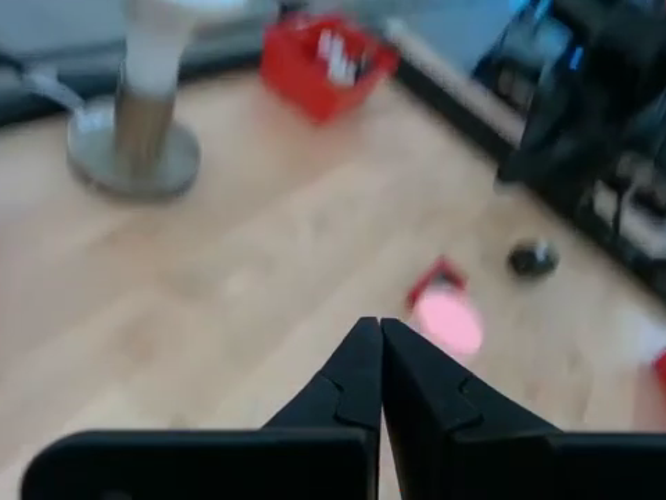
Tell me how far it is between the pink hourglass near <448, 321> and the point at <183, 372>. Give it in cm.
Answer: Approx. 16.4 cm
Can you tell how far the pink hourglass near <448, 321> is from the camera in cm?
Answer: Approx. 25.7 cm
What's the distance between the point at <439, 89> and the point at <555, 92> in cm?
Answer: Approx. 33.1 cm
